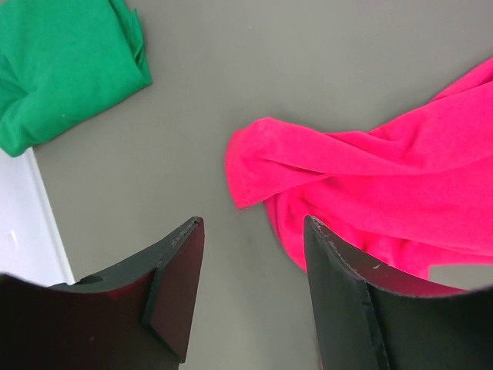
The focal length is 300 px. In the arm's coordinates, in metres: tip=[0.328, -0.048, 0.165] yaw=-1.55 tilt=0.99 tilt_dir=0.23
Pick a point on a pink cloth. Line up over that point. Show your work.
Pink cloth: at (385, 176)
Going straight down, the gripper lands at: (297, 217)
Offset right in the picture ≈ 0.077 m
Offset up in the picture ≈ 0.035 m
Picture right, in the arm's axes = (cos(yaw), sin(yaw)) = (cos(-1.55), sin(-1.55)) = (0.021, -1.000)
Picture up, in the arm's axes = (-sin(yaw), cos(yaw)) = (1.000, 0.021)
Move = offset right × picture right + offset up × picture up = 0.077 × (0.021, -1.000) + 0.035 × (1.000, 0.021) = (0.037, -0.076) m
New position = tip + move = (0.328, -0.048) + (0.037, -0.076) = (0.365, -0.124) m
Distance to move = √(0.037² + (-0.076)²) = 0.085 m
Already lined up (within 0.02 m)? 0.085 ≥ 0.02, so no
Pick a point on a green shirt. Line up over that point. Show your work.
Green shirt: at (61, 61)
Going straight down, the gripper lands at: (297, 217)
Offset right in the picture ≈ -0.260 m
Offset up in the picture ≈ 0.176 m
Picture right, in the arm's axes = (cos(yaw), sin(yaw)) = (cos(-1.55), sin(-1.55)) = (0.021, -1.000)
Picture up, in the arm's axes = (-sin(yaw), cos(yaw)) = (1.000, 0.021)
Move = offset right × picture right + offset up × picture up = -0.260 × (0.021, -1.000) + 0.176 × (1.000, 0.021) = (0.171, 0.264) m
New position = tip + move = (0.328, -0.048) + (0.171, 0.264) = (0.499, 0.216) m
Distance to move = √(0.171² + 0.264²) = 0.315 m
Already lined up (within 0.02 m)? 0.315 ≥ 0.02, so no
